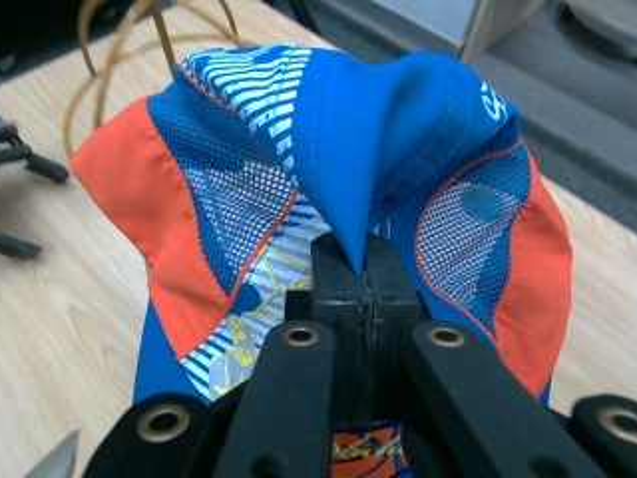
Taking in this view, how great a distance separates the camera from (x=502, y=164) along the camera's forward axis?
127 millimetres

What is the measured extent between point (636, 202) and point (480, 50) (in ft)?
2.476

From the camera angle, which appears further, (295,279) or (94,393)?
(94,393)

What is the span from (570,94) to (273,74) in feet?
5.609

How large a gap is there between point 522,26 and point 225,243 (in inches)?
77.97

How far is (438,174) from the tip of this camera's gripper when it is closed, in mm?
38

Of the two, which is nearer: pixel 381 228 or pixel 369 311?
pixel 369 311

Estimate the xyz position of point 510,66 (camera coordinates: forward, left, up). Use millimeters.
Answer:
(1582, -701, 629)

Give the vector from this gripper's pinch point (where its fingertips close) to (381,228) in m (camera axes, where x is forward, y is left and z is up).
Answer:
(0.017, -0.012, 0.010)

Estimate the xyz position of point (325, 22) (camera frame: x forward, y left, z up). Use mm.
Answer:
(1732, -28, 868)

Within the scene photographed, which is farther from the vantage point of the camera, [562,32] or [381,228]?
[562,32]

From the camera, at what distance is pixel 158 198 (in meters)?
0.141

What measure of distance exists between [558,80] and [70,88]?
62.31 inches

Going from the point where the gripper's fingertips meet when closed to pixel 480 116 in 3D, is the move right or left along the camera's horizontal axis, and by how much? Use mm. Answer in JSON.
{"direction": "right", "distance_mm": 35}

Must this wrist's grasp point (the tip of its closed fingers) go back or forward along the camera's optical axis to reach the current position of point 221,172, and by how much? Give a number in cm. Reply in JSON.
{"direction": "forward", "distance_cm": 1.8}

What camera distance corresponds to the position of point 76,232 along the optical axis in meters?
0.442

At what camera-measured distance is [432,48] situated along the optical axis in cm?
159.3

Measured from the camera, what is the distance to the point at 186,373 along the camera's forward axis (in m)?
0.130

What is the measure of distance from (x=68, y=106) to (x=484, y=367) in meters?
0.614

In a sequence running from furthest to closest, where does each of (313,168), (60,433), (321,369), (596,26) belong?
1. (596,26)
2. (60,433)
3. (313,168)
4. (321,369)

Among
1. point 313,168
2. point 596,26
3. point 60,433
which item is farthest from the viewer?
point 596,26

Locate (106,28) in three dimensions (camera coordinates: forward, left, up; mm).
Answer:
(1599, 795, 788)

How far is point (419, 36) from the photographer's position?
63.32 inches

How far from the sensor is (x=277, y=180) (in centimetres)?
12.4

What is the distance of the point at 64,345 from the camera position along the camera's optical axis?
37.7 cm

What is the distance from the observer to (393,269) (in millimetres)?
91
